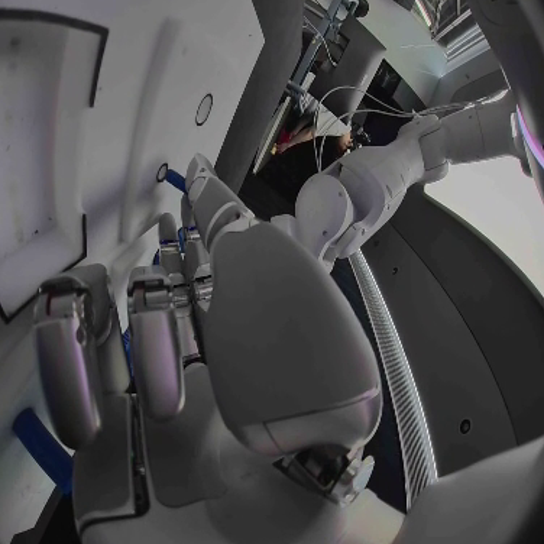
1. Let me know the depth of pixel (194, 151).
roughly 0.137 metres
2. Does pixel (115, 233) appear closer to the camera than pixel (407, 235) in this picture? Reply YES or NO.
YES
3. Estimate the true distance between pixel (209, 42) and pixel (115, 233).
roughly 0.111 metres
4. Is it pixel (106, 198) or pixel (167, 158) that's closer to the camera?
pixel (106, 198)
5. If I'm looking through this camera, how far away is pixel (107, 248)?
roughly 0.090 metres
6. Looking at this photo, what's the depth of pixel (209, 42)?
roughly 0.077 metres
7. What distance separates pixel (167, 158) from pixel (106, 198)?
roughly 0.047 metres
